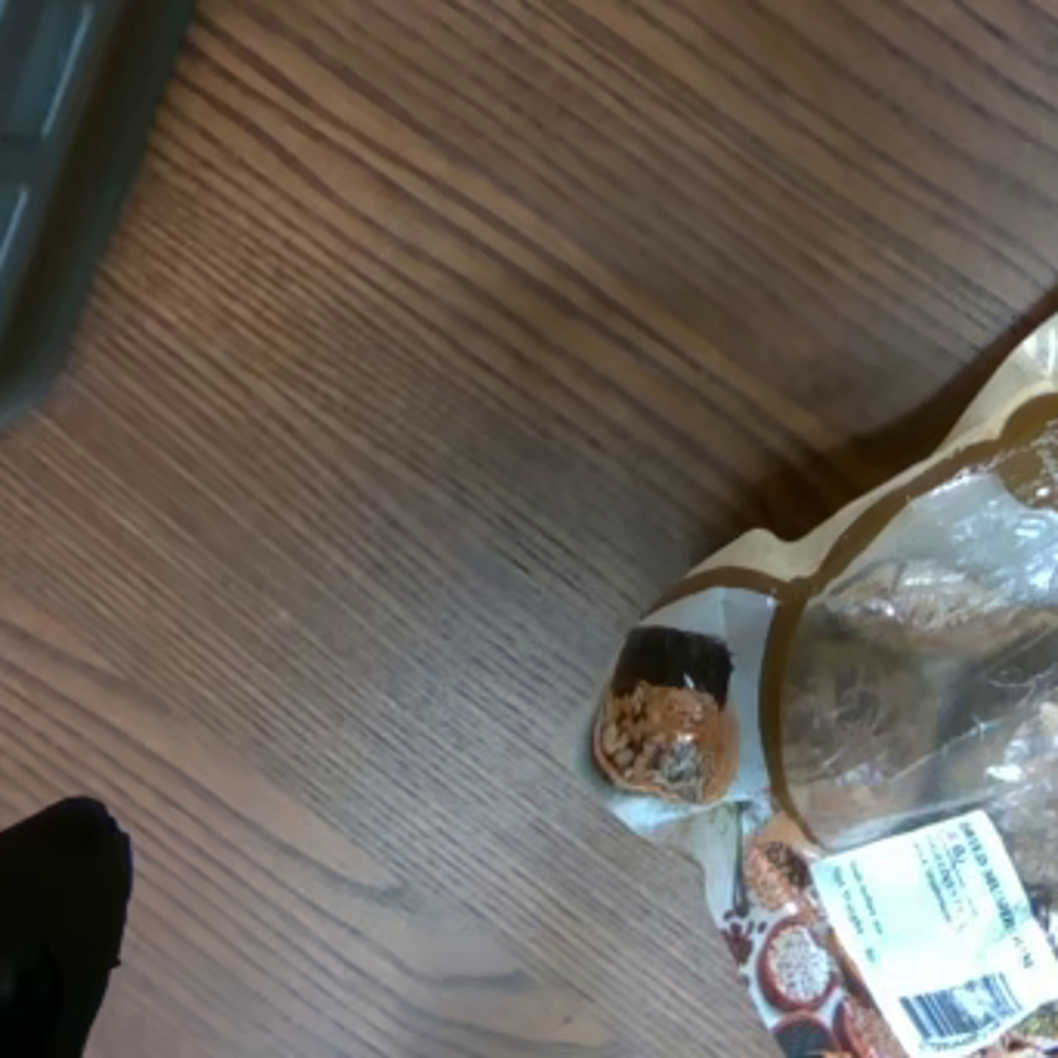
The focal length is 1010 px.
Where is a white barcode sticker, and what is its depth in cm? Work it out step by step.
Pixel: (938, 932)
Endpoints: (860, 973), (1021, 895)
Span in pixels = sqrt((1021 - 860)^2 + (973 - 895)^2) = 179 px
Actual span ≈ 3.8 cm
Depth = focal length * actual span / span in pixels = 1010 * 3.8 / 179 = 21.4 cm
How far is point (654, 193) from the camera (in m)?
0.217
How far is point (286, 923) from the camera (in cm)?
27.8
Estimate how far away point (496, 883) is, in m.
0.261
